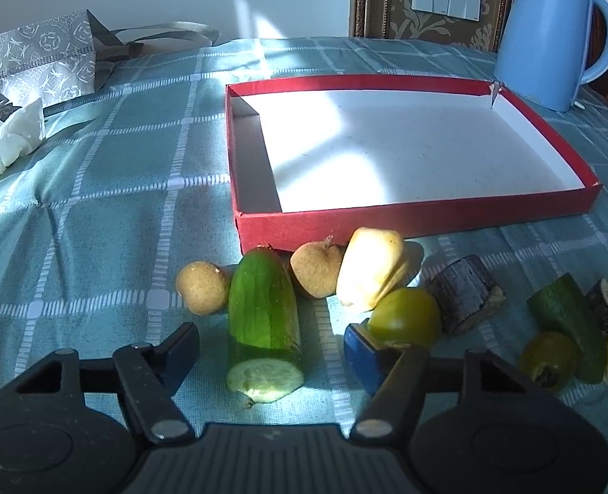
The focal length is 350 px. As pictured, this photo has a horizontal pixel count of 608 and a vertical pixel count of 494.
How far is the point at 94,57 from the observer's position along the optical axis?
340 mm

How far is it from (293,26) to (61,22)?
483mm

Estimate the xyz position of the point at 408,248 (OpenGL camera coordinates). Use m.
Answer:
(0.066, -0.001, -0.214)

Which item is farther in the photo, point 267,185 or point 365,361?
point 267,185

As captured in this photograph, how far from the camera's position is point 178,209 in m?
0.226

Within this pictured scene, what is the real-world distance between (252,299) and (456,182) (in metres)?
0.194

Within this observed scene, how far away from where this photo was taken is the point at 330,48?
0.476 metres

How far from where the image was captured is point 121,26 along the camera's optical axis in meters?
0.536

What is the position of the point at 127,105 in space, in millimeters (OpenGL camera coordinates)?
(-200, 165, -341)

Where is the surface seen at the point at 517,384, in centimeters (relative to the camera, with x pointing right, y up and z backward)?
(5.6, -3.5, -7.2)

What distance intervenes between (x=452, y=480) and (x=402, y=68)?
0.490 metres

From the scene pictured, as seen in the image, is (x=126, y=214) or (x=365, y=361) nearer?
(x=365, y=361)

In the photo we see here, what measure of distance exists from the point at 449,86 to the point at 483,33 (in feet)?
1.603

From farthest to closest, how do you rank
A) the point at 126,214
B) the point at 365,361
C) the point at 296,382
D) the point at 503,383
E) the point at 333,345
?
the point at 126,214 → the point at 333,345 → the point at 296,382 → the point at 365,361 → the point at 503,383

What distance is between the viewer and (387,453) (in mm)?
54

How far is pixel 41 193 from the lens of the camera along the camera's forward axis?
0.237 meters

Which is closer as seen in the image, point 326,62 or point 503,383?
point 503,383

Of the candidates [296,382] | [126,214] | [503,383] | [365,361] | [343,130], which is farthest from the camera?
[343,130]

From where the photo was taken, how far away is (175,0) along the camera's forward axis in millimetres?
530

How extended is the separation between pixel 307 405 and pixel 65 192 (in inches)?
9.84

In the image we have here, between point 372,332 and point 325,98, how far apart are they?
248mm

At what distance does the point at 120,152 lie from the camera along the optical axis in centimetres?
27.7

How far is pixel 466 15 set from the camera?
569 millimetres
